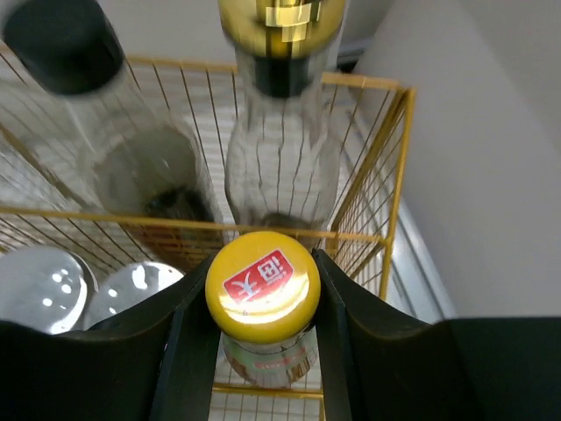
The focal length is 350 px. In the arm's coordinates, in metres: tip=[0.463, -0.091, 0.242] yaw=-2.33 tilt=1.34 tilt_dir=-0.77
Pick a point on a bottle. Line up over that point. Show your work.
Bottle: at (141, 162)
Spot straight below the gripper: (270, 257)
Error right in the picture ≈ -0.062 m
Error up in the picture ≈ 0.046 m
Picture right, in the arm's axes = (cos(yaw), sin(yaw)) = (cos(-2.33), sin(-2.33)) = (-0.688, -0.725)
Picture up, in the arm's axes = (-sin(yaw), cos(yaw)) = (0.725, -0.688)
Move = error right · picture right + error up · picture up = -0.062 · (-0.688, -0.725) + 0.046 · (0.725, -0.688) = (0.076, 0.013) m
Target = tip + move = (0.463, -0.091) + (0.076, 0.013) = (0.539, -0.078) m
Length of the move = √(0.076² + 0.013²) = 0.077 m
Lined up to begin with (within 0.02 m)? 0.077 ≥ 0.02, so no
